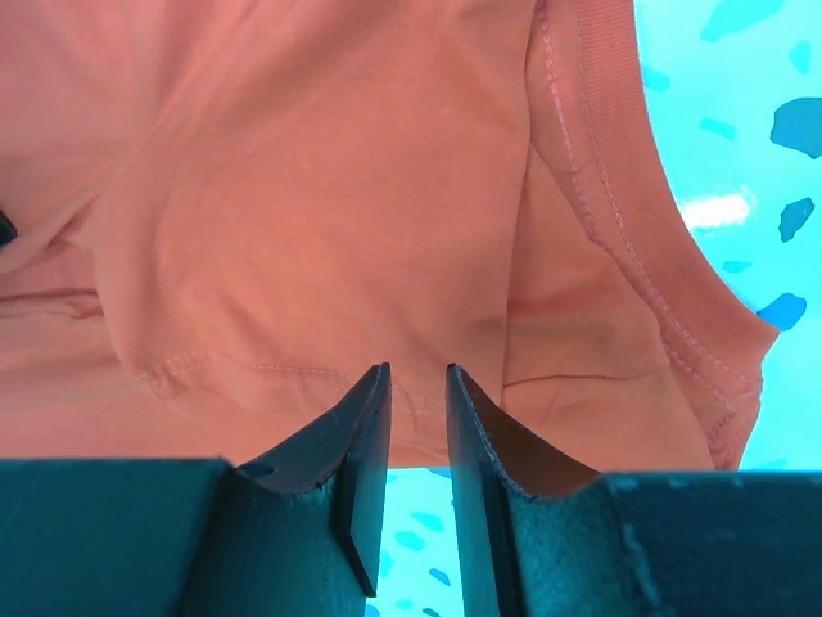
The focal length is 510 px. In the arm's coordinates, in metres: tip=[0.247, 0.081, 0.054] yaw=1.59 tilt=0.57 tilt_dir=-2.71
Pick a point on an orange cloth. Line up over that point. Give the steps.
Orange cloth: at (266, 199)
Spot straight below the gripper: (442, 331)
Error right in the picture: about -0.064 m
Error up in the picture: about 0.045 m
Picture right, in the arm's axes = (cos(yaw), sin(yaw)) = (cos(1.59), sin(1.59)) = (-0.019, 1.000)
Picture up, in the arm's axes = (-sin(yaw), cos(yaw)) = (-1.000, -0.019)
Move = error right * picture right + error up * picture up = -0.064 * (-0.019, 1.000) + 0.045 * (-1.000, -0.019) = (-0.044, -0.065) m
New position = tip + move = (0.247, 0.081) + (-0.044, -0.065) = (0.203, 0.016) m
Distance to move = sqrt((-0.044)^2 + (-0.065)^2) = 0.078 m
Already lined up (within 0.02 m)? 0.078 >= 0.02, so no
